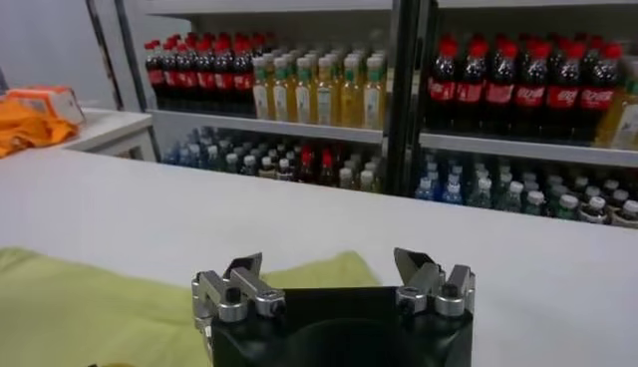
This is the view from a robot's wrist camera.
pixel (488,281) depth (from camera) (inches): 13.3
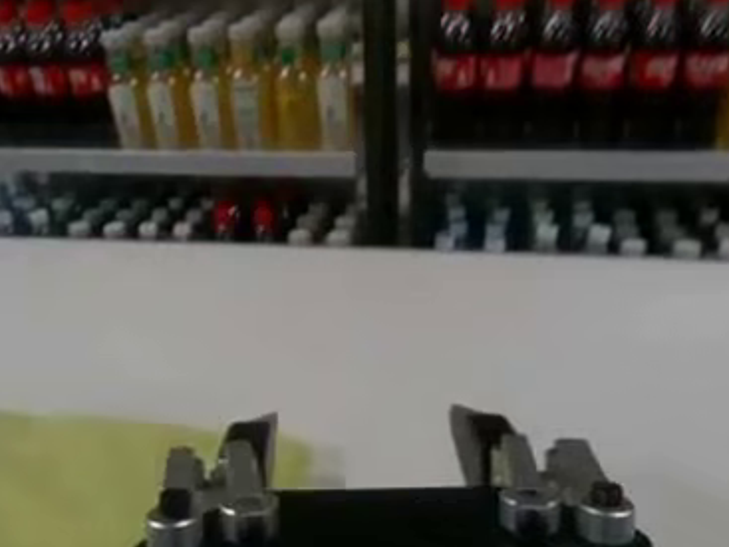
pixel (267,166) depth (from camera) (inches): 41.9
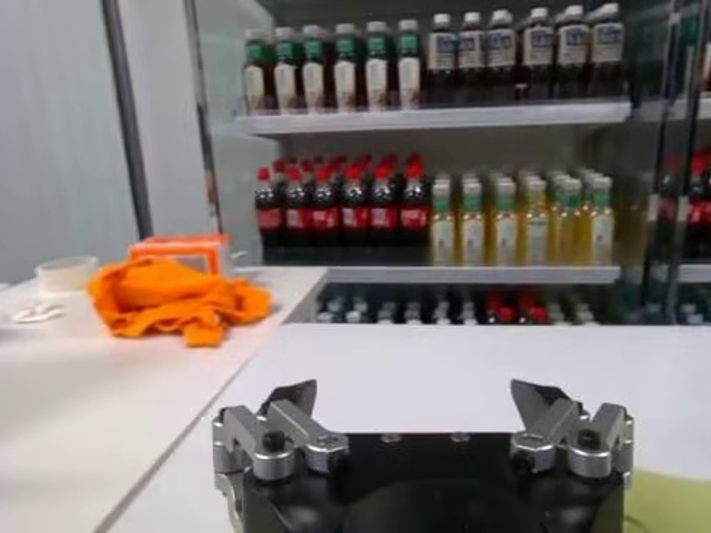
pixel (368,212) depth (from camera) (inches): 43.9
